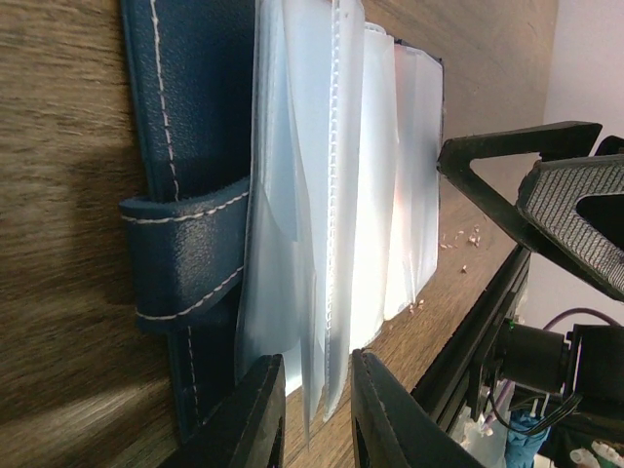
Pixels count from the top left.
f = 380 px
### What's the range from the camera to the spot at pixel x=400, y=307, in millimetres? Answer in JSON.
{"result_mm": 179}

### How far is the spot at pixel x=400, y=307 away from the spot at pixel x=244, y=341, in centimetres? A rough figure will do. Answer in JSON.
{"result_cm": 11}

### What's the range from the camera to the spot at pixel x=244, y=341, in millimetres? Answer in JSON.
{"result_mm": 90}

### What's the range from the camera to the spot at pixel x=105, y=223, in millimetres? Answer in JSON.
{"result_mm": 66}

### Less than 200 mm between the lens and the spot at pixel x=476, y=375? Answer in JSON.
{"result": false}

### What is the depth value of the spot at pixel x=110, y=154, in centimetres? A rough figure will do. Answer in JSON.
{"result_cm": 6}

